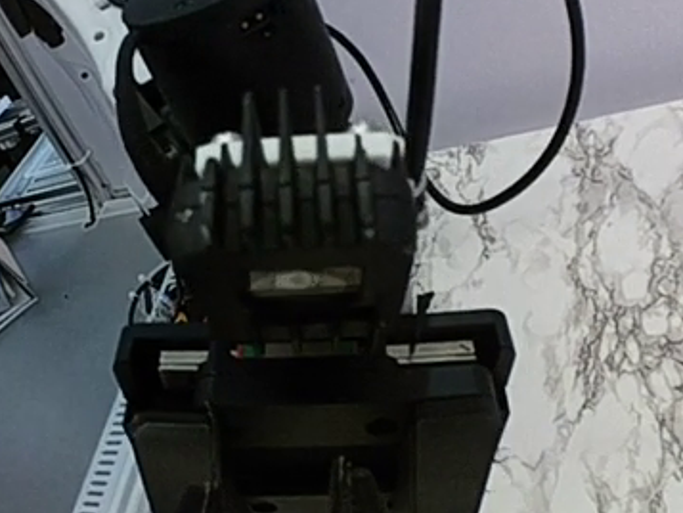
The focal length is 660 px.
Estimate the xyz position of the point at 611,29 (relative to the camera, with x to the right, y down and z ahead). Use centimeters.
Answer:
(31.4, -24.7, 68.3)

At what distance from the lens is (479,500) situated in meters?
0.14

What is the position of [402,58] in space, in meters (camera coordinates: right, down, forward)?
(0.072, -0.221, 0.723)

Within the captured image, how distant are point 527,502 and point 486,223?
0.29 m

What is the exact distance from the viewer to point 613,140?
0.66 m

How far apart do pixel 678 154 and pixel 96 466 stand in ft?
2.10

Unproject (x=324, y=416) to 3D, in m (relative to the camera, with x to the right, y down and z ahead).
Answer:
(-0.003, 0.037, 0.151)

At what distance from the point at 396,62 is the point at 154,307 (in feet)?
1.27

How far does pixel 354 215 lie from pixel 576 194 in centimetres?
58.3

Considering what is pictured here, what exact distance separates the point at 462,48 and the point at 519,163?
0.14 metres

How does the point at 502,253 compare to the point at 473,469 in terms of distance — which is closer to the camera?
the point at 473,469

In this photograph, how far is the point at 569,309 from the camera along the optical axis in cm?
53.5

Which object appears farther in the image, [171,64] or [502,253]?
[502,253]

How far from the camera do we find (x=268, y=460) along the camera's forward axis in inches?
6.63

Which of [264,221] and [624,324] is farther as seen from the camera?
[624,324]

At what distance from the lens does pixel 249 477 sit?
0.18m

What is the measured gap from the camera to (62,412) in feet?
2.05

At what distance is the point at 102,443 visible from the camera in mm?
581

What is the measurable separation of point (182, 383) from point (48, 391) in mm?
570

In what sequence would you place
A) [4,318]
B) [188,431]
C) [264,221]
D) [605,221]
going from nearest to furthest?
[264,221] → [188,431] → [605,221] → [4,318]

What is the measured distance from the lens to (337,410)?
5.89 inches

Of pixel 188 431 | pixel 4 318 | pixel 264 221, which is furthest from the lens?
pixel 4 318

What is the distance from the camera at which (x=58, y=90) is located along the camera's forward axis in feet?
2.58
